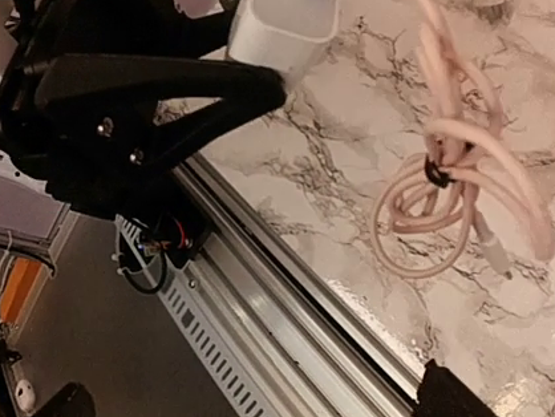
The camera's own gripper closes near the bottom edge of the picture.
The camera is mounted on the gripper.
lateral correction for the white plug seen at x=284, y=29: right
TCP to the white plug seen at x=284, y=29 along tool axis (inches): 3
Hand cam up/down from the tool axis for the white plug seen at x=284, y=29: up
